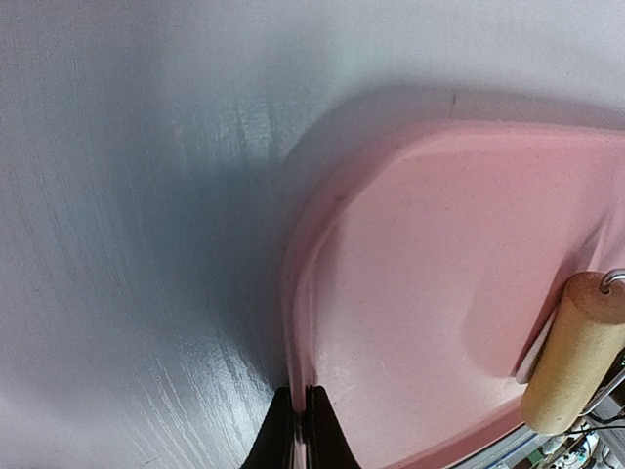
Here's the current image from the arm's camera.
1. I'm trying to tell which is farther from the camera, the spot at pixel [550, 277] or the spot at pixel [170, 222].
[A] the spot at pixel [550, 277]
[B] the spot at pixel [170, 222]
A
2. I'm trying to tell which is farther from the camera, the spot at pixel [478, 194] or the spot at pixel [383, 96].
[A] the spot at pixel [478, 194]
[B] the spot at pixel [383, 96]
A
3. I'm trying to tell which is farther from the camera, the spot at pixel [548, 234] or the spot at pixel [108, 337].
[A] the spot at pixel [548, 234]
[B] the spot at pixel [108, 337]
A
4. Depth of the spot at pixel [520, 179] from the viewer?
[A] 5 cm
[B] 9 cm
B
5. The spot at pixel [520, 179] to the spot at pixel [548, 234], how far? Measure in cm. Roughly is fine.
4 cm
